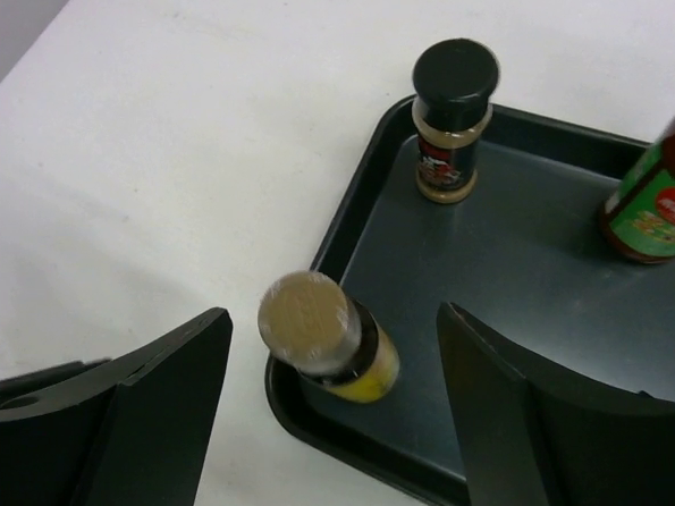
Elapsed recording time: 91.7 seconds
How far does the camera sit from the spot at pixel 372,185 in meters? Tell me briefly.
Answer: 0.303 m.
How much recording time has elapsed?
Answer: The elapsed recording time is 91.7 seconds.
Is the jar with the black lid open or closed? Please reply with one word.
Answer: Closed
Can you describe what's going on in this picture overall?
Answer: A dark tray sits on a white surface with a few condiment containers on it, including a black-lidded jar, a tan-capped one with some yellow on it, and a partly visible bottle with a green label. Two dark gripper fingers reach in from the bottom of the view, on either side of the tan-capped container.
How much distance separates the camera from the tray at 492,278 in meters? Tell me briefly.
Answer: The camera is 0.278 m from the tray at 492,278.
